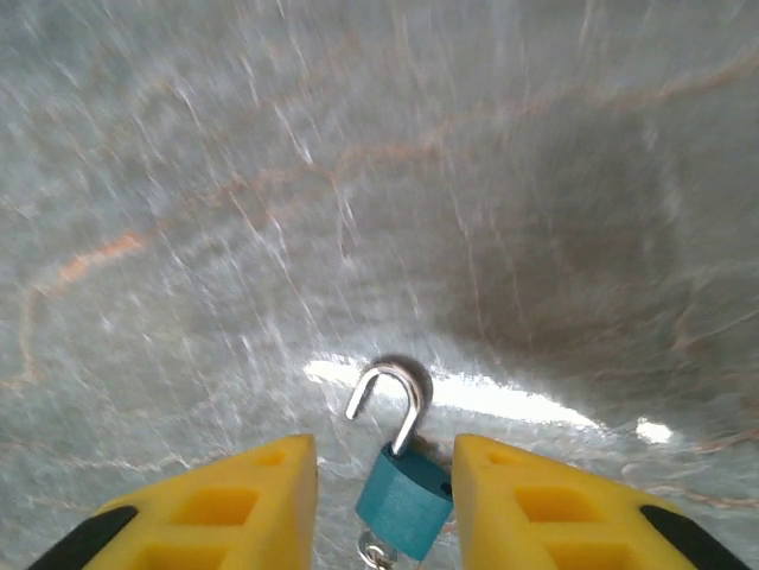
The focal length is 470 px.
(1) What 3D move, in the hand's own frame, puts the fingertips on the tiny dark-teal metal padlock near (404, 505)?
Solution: Right 5 mm, down 36 mm, forward 17 mm
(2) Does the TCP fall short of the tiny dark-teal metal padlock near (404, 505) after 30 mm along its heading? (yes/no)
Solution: No
